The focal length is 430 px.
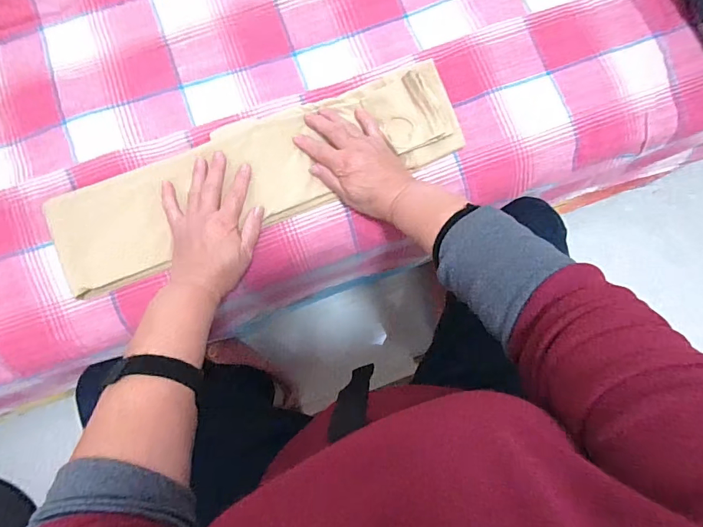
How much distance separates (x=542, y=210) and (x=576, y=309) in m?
0.349

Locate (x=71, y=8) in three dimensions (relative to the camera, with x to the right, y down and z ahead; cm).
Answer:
(-34.9, -31.8, 53.1)

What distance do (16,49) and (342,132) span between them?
0.423 metres

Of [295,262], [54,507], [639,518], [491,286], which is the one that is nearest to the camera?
[639,518]

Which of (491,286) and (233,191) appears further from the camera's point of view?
(233,191)

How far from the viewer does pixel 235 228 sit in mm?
460

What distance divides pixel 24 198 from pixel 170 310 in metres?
0.252

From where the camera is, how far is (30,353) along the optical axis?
481 millimetres

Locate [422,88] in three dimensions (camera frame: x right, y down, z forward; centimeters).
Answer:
(8.2, -20.2, 49.3)

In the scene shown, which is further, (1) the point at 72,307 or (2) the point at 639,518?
(1) the point at 72,307

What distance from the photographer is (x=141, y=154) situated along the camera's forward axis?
50.4cm

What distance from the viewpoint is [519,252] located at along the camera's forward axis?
34.0cm

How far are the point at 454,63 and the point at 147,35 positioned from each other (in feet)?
1.247

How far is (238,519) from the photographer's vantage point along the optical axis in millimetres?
250

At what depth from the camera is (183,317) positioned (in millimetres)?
399

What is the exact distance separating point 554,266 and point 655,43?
0.414m

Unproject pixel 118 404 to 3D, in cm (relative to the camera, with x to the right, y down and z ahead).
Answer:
(-17.6, 10.7, 32.2)

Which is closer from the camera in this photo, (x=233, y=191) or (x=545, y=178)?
(x=233, y=191)

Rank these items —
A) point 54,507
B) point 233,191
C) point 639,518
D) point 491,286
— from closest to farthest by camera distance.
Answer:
point 639,518 → point 54,507 → point 491,286 → point 233,191

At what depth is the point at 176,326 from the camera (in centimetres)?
39.1

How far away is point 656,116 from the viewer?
534 mm

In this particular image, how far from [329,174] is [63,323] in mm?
346

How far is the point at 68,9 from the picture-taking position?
1.742 feet
